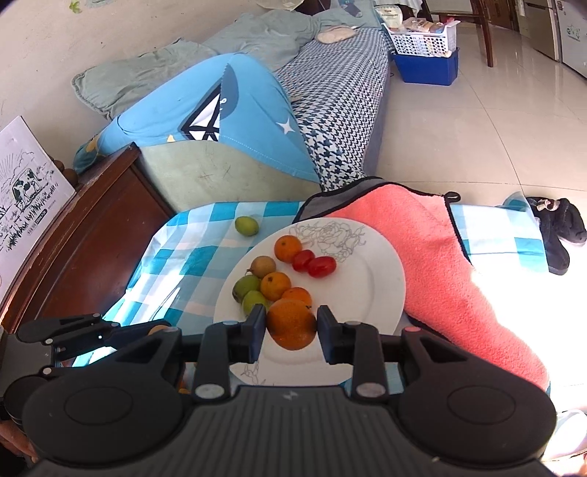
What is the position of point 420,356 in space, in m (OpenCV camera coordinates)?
(0.038, 0.032, 0.067)

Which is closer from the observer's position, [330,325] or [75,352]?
[330,325]

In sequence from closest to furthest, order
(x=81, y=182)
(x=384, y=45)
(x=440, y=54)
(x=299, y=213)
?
(x=299, y=213), (x=81, y=182), (x=440, y=54), (x=384, y=45)

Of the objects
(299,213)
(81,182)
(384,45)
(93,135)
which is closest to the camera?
(299,213)

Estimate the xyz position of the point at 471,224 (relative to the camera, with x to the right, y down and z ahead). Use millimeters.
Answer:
(204, -25, 257)

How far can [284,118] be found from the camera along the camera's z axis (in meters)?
0.335

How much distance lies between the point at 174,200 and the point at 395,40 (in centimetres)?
151.7

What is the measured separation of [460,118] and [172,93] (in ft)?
3.790

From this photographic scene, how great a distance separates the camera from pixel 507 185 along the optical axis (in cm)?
63.3

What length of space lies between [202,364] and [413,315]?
0.194 metres

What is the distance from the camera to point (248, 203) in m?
0.439

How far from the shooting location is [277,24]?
1.126 metres

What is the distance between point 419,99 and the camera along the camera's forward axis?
3.779ft

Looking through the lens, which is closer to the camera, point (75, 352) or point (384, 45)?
point (75, 352)

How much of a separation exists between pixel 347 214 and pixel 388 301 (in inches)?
4.91

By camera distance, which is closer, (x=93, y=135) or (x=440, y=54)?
(x=93, y=135)

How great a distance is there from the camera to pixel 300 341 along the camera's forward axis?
0.133m

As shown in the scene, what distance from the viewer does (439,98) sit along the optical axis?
1103 mm

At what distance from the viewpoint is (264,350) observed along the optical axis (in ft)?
0.816

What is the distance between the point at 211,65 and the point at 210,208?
9.96 inches

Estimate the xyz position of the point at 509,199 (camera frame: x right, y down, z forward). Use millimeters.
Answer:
(320, -68, 297)

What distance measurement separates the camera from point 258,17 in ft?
3.379

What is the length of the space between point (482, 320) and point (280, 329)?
156 millimetres
